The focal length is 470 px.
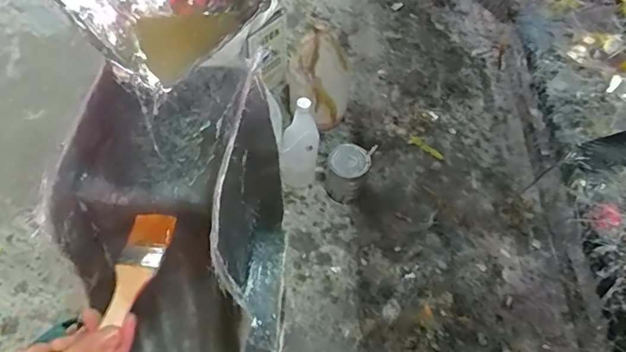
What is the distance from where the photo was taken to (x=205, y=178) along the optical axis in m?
0.425

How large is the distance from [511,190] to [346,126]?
452mm

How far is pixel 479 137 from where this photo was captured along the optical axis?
127.6cm

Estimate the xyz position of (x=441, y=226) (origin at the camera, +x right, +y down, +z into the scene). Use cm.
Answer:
(29.8, 11.6, 110.0)

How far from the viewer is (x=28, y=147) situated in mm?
1177

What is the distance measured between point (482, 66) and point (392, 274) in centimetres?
76.3

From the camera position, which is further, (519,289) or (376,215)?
(376,215)

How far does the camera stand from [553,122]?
0.347m

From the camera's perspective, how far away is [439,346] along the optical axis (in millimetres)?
939

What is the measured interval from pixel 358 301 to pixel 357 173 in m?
0.278

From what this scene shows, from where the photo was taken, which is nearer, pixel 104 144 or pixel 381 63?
pixel 104 144

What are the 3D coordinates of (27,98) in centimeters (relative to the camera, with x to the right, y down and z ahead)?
(-78.1, -21.2, 129.9)

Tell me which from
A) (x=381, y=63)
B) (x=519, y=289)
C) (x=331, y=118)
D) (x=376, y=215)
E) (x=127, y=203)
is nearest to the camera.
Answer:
(x=127, y=203)

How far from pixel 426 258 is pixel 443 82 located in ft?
1.921

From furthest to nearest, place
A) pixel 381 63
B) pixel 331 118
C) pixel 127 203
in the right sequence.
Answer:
pixel 381 63 → pixel 331 118 → pixel 127 203

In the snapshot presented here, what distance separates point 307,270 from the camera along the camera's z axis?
1039mm

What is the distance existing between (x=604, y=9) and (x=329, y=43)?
0.736m

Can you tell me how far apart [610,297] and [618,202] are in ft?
0.202

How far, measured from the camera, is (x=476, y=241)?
1.078 metres

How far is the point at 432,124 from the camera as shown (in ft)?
4.292

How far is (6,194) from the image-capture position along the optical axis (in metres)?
1.128

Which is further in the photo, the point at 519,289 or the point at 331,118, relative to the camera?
the point at 331,118

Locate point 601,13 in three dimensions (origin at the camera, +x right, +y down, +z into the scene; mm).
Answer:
(254, -143, 417)
